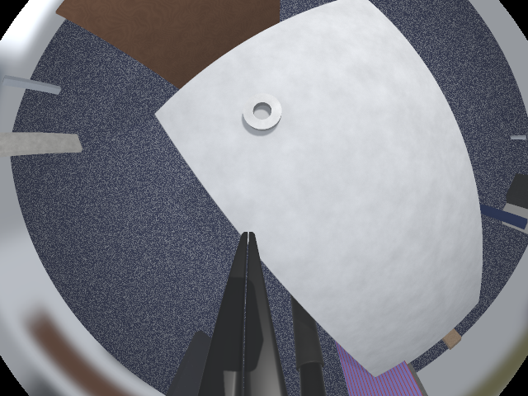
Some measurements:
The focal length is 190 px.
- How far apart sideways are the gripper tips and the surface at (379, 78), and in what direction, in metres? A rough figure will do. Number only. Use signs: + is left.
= -0.25
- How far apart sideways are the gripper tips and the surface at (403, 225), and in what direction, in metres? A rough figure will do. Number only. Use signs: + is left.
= -0.32
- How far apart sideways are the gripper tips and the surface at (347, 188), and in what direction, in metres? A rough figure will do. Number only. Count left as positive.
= -0.17
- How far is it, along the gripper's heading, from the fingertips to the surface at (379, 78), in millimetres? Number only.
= 303
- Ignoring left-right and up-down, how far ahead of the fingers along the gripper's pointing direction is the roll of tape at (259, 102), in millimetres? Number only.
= 253
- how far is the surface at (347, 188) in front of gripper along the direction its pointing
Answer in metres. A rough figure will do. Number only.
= 0.17
